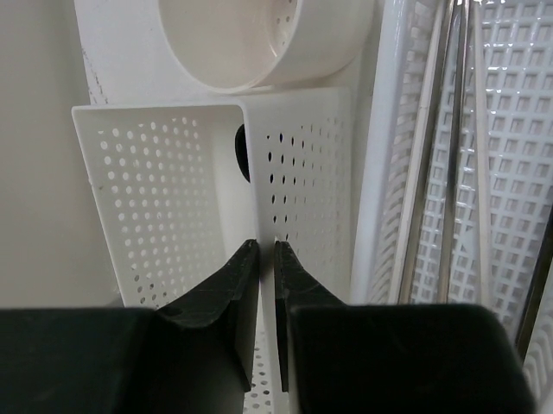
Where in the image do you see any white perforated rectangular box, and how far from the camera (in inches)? (156,198), 9 inches
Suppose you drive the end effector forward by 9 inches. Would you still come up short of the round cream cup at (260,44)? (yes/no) no
